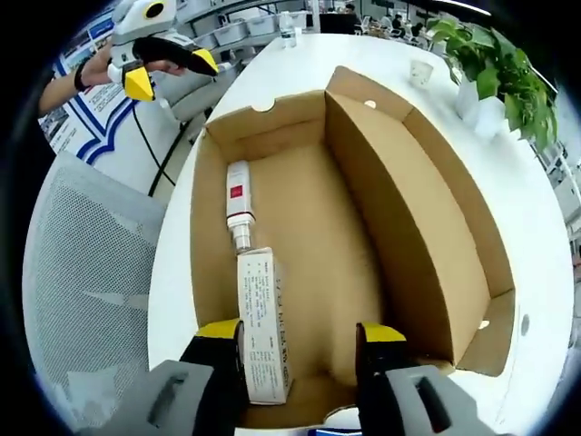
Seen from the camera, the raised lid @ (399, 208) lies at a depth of thirteen centimetres.
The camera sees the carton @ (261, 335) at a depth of twelve centimetres.
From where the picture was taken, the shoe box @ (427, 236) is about eleven centimetres away.
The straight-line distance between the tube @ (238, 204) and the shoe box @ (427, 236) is eighteen centimetres.
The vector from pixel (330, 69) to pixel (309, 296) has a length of fifty-seven centimetres.
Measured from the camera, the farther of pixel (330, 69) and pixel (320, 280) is pixel (330, 69).
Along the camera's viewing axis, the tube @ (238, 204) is twenty centimetres out.
